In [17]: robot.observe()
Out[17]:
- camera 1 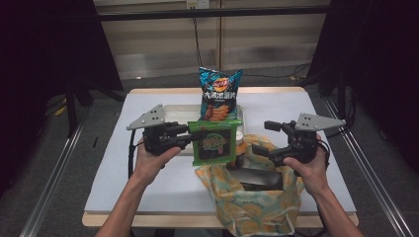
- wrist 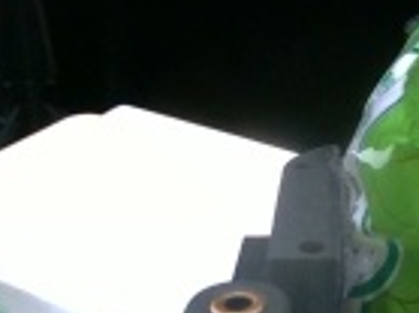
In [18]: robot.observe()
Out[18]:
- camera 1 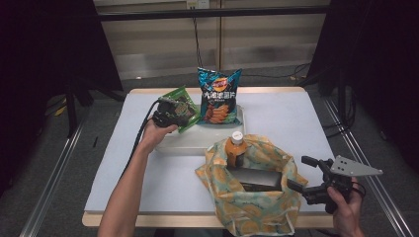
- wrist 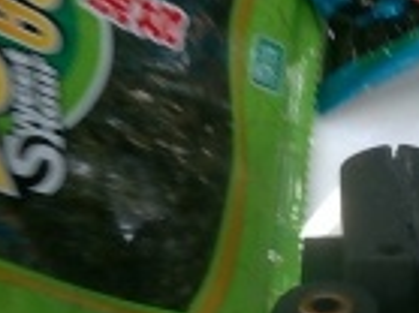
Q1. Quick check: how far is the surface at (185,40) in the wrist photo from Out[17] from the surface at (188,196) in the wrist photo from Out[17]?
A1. 3.4 ft.

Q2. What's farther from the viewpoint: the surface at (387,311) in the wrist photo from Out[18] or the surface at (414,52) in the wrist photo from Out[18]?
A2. The surface at (414,52) in the wrist photo from Out[18].

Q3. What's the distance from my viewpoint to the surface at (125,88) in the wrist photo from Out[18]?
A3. 0.4 ft.

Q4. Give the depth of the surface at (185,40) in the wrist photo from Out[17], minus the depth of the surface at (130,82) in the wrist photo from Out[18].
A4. 4.6 ft.

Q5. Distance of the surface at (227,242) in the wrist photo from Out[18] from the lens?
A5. 0.4 ft.

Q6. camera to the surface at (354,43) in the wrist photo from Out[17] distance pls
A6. 4.3 ft.

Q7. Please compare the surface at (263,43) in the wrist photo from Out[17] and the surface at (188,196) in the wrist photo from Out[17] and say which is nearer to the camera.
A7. The surface at (188,196) in the wrist photo from Out[17].

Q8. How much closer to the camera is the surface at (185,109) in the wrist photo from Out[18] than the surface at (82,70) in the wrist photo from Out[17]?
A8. 5.0 ft.

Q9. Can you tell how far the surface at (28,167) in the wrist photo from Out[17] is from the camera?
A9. 1.9 ft.

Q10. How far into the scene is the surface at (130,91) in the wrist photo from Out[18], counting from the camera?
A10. 0.4 ft.

